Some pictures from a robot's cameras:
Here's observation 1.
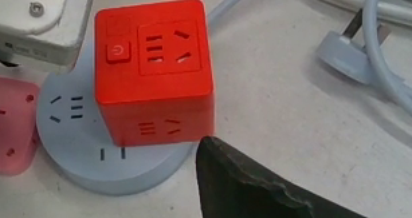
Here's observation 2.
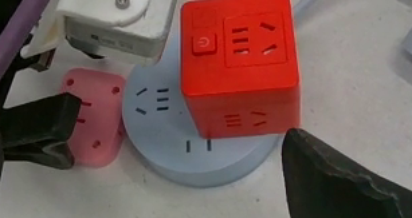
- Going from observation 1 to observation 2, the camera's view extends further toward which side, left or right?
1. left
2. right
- 1
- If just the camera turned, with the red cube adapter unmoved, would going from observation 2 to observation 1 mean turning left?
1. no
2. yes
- 1
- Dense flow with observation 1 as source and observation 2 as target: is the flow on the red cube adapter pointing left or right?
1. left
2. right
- 2
